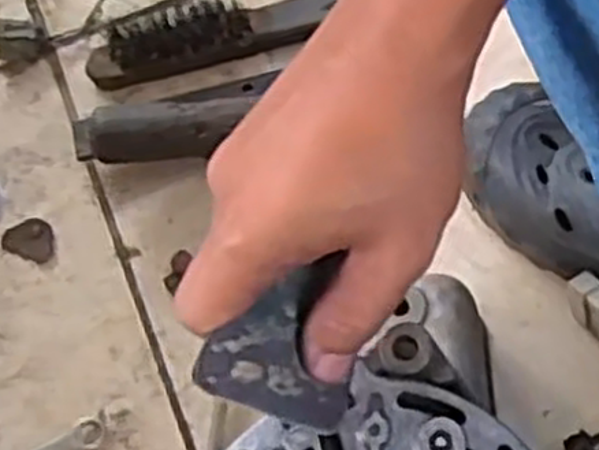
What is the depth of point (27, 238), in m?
0.619
